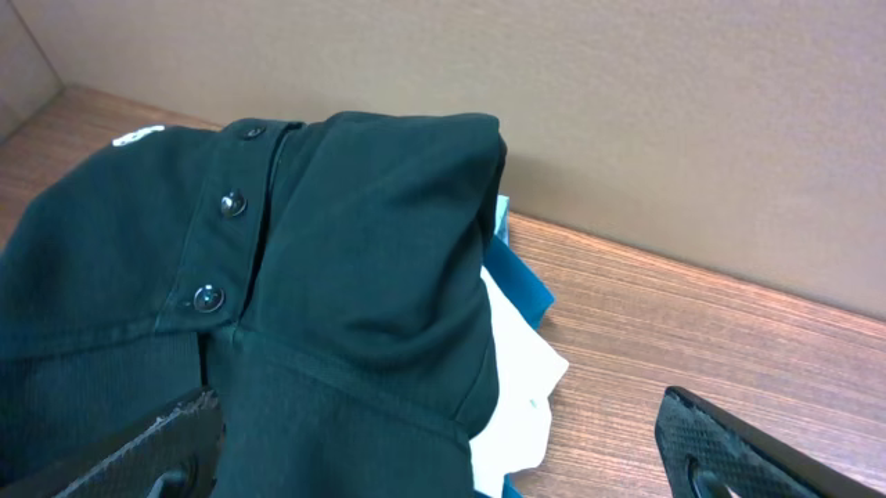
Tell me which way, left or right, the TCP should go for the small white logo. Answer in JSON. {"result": "left"}
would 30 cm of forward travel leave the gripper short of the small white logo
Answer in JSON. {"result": false}
